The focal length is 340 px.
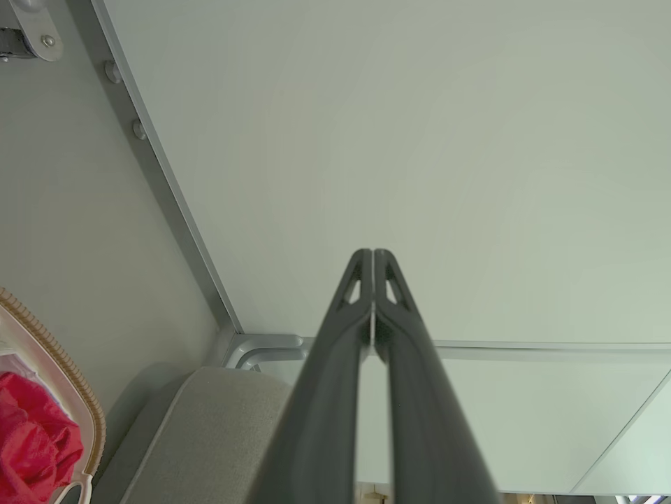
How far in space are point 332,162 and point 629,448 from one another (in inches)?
55.13

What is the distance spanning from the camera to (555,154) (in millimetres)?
517

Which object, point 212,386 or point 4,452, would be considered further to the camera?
point 212,386

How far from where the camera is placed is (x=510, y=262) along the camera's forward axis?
0.675 metres

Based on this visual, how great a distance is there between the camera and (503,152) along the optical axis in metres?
0.534

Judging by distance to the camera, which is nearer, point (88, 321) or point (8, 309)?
point (8, 309)

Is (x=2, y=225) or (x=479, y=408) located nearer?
(x=2, y=225)

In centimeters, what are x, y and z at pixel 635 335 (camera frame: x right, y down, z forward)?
(71.9, 20.2, 74.6)

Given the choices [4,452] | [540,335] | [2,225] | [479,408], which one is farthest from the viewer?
[479,408]

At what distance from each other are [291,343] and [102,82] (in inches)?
27.85

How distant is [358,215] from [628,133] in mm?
462

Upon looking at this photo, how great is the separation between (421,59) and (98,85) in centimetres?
54.4

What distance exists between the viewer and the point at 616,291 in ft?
2.203

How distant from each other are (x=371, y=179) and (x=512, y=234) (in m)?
0.295

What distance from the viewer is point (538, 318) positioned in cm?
76.7

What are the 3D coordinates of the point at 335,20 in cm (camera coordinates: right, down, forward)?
(0.1, -32.5, 46.2)

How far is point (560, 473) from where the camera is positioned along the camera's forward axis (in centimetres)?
125.8

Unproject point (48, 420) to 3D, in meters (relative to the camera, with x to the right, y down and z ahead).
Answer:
(-0.308, 0.181, 0.377)

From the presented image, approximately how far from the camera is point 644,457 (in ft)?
3.593

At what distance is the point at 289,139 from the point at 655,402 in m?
1.224

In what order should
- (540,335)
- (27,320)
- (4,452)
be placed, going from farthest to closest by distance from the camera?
(540,335), (27,320), (4,452)

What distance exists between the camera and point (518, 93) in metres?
0.473

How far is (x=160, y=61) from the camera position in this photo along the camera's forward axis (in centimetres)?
53.7
